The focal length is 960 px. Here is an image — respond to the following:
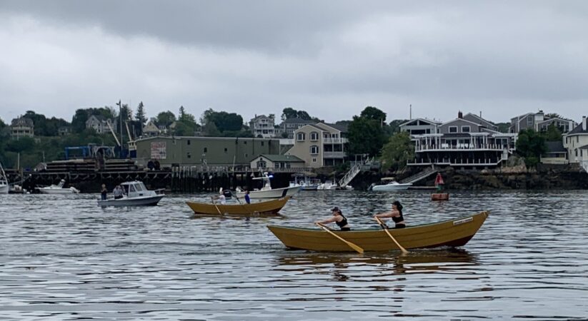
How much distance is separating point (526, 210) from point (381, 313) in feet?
169

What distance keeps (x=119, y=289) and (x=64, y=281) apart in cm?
276

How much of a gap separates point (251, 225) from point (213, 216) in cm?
1186

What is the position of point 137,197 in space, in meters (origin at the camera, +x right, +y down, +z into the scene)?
(-12.90, 3.09, 79.06)

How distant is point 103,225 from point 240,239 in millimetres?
15190

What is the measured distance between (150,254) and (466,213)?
33.6 m

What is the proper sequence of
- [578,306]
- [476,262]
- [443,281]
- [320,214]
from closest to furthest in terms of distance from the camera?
[578,306] → [443,281] → [476,262] → [320,214]

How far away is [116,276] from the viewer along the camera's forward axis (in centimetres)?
3045

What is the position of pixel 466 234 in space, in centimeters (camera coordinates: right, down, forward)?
(639, 274, 3559)

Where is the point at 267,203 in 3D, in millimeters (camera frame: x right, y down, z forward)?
(-1789, 2926, 64938)

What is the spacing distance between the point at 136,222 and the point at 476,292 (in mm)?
36159

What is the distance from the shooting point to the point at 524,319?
21781 mm

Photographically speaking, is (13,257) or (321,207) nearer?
(13,257)

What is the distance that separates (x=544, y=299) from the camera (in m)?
24.5

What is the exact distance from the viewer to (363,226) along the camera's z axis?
174 ft

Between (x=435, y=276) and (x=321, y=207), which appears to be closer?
(x=435, y=276)

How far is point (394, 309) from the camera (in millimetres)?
23469

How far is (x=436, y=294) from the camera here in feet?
84.2

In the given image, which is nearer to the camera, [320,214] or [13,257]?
[13,257]

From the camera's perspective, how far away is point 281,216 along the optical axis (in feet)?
213

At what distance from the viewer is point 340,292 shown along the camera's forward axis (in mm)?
26500

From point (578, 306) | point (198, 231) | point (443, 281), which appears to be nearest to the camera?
point (578, 306)

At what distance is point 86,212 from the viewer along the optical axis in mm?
74500
